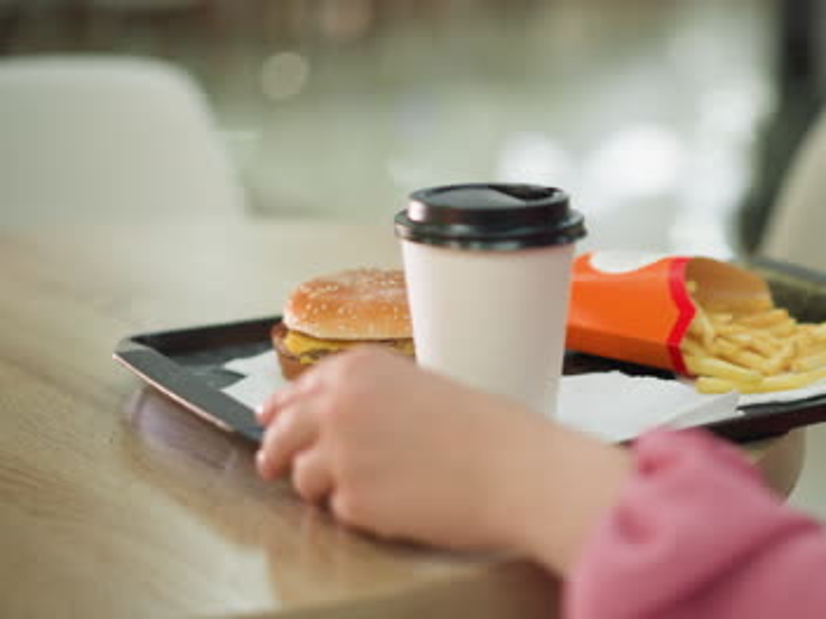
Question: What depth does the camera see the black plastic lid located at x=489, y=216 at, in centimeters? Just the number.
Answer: 84.1

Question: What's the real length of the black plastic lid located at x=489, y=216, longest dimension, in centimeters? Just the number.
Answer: 8.5

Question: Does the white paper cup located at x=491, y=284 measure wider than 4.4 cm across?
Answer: yes

